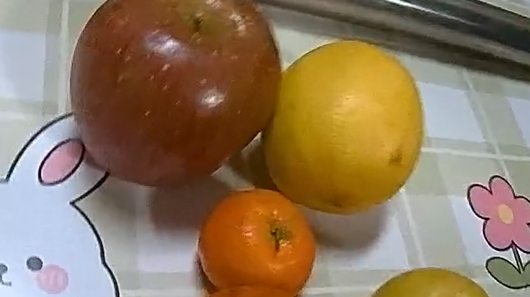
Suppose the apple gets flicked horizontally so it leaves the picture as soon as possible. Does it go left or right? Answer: left
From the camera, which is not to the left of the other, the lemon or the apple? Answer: the lemon
